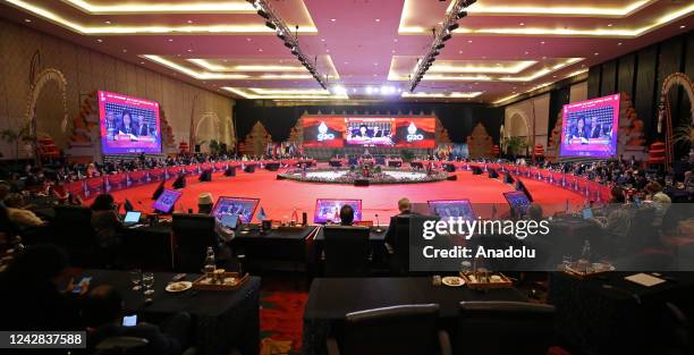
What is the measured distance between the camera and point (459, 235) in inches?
168

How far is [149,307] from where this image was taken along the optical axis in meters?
2.11

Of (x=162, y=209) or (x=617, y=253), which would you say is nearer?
(x=617, y=253)

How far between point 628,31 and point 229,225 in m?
12.1

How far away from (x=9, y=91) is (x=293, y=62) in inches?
357

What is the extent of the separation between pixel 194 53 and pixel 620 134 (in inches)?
579

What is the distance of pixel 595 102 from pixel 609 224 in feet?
37.4

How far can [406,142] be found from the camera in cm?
2539

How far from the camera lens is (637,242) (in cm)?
452

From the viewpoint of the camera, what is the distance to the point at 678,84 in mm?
10102

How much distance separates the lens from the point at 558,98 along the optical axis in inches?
725

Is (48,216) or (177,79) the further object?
(177,79)

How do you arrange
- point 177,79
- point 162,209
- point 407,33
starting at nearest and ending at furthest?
point 162,209 < point 407,33 < point 177,79

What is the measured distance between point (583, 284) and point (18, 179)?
31.9 feet

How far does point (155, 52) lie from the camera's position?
1253 centimetres

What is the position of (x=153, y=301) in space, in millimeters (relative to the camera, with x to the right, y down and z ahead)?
(-1197, 765, 2209)

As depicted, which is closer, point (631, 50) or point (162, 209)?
point (162, 209)

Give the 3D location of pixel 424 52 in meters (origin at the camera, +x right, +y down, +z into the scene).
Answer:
(2.72, -4.37, 12.51)

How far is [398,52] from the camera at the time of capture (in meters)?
12.3

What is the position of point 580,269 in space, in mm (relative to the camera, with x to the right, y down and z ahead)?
(1755, 692, 2688)

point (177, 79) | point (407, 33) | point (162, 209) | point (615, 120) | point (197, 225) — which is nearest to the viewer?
point (197, 225)

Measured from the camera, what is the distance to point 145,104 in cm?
1552

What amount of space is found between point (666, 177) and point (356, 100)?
799 inches
